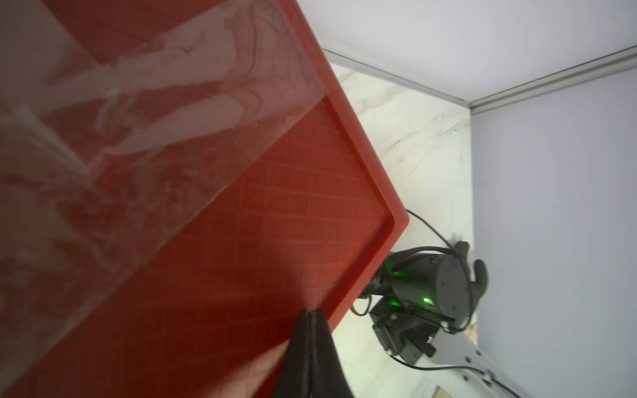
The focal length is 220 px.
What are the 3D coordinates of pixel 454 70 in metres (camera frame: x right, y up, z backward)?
(0.300, 0.252, -0.476)

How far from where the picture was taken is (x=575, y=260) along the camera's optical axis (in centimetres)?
49.4

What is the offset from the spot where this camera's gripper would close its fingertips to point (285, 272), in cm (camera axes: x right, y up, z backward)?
(-1.2, 2.0, -0.1)

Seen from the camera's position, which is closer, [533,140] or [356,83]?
[356,83]

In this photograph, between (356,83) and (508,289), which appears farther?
(508,289)

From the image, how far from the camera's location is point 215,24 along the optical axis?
7.8cm

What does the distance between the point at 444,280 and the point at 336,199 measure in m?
0.194

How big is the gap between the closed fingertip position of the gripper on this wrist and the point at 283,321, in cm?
1.3

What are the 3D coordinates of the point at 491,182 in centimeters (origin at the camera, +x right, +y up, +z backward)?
(49.4, 3.7, -62.2)

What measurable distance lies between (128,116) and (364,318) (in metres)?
0.437

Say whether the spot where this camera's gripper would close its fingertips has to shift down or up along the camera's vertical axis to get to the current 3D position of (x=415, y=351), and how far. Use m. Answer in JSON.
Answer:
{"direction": "down", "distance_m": 0.132}

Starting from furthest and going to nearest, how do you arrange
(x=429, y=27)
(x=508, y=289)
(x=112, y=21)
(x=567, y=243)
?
1. (x=508, y=289)
2. (x=567, y=243)
3. (x=429, y=27)
4. (x=112, y=21)

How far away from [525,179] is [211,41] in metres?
0.747

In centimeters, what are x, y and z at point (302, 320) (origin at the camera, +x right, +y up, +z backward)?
(-0.4, -4.5, -8.5)

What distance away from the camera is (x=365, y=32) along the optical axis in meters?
0.356

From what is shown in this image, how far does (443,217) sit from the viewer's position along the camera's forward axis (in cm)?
53.9

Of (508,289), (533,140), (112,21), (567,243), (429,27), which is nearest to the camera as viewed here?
(112,21)

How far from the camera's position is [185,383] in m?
0.079

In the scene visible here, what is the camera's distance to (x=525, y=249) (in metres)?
0.564

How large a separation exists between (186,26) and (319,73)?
0.051m

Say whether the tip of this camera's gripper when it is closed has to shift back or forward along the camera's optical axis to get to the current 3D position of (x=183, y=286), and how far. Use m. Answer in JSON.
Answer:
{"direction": "back", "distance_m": 0.017}

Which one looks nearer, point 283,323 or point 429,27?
point 283,323

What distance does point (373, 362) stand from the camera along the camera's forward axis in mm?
414

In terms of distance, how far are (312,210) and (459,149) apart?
24.53 inches

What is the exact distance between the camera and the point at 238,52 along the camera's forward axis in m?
0.082

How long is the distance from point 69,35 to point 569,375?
88.6 cm

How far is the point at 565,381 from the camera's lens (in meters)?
0.509
